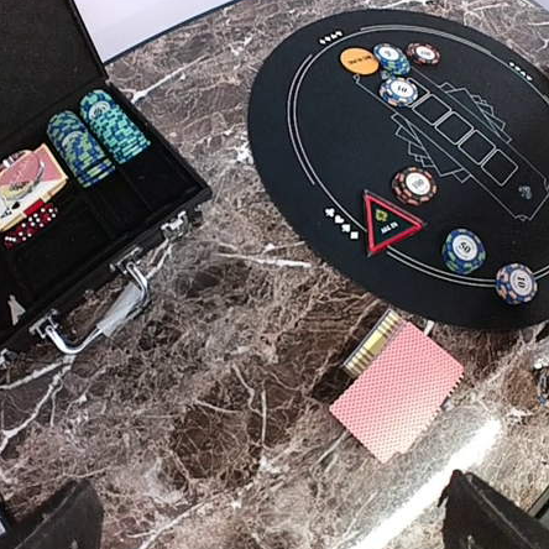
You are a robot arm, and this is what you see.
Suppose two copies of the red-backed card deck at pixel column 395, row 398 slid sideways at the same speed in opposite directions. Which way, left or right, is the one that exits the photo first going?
Right.

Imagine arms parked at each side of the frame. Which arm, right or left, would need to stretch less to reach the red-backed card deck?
Right.

